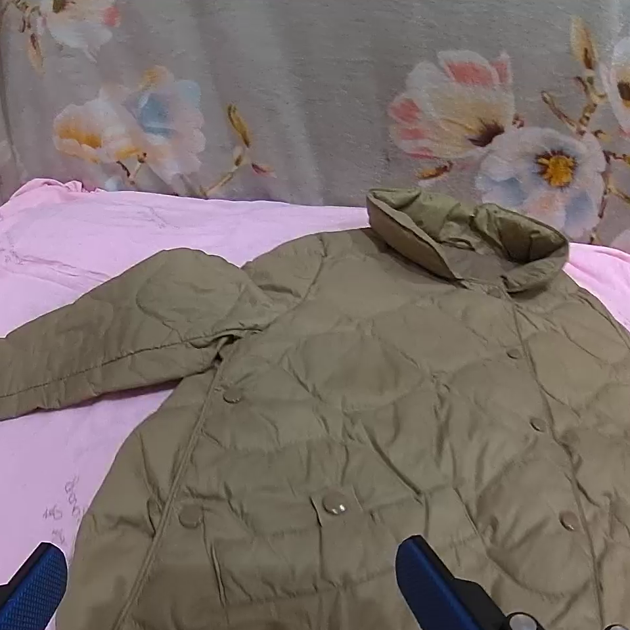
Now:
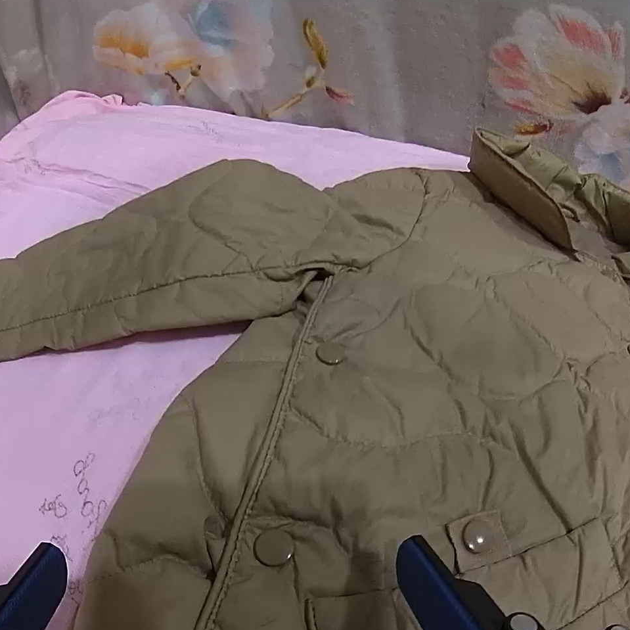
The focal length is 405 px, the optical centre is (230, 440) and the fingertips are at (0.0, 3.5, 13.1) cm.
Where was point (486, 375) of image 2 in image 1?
[348, 395]
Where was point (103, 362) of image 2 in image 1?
[81, 415]
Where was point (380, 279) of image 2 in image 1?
[274, 336]
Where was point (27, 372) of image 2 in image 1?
[25, 426]
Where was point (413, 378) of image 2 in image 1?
[290, 404]
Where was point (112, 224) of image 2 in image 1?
[80, 309]
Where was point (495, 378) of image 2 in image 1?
[355, 396]
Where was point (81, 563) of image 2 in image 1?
[72, 546]
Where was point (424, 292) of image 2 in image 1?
[310, 340]
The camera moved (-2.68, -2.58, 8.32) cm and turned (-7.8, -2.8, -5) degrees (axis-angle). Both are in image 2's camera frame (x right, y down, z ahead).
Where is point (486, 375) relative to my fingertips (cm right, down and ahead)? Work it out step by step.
Same point in image 1: (348, 395)
Lens distortion: too large to triangulate
Depth by eye ≈ 16.0 cm
Right of the camera ≈ 12.0 cm
Down from the camera ≈ -3.1 cm
From the fingertips = (right, down, depth) − fingertips = (12.0, -3.1, 16.0) − (0.0, 3.5, 13.1) = (12.0, -6.6, 2.9) cm
Would the fingertips close on that exact spot? no
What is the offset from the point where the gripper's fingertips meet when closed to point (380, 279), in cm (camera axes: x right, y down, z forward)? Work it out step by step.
Same point in image 1: (274, 336)
Lens distortion: too large to triangulate
Depth by eye ≈ 19.8 cm
Right of the camera ≈ 8.2 cm
Down from the camera ≈ -8.8 cm
From the fingertips = (right, down, depth) − fingertips = (8.2, -8.8, 19.8) − (0.0, 3.5, 13.1) = (8.2, -12.3, 6.7) cm
Would the fingertips close on that exact spot? no
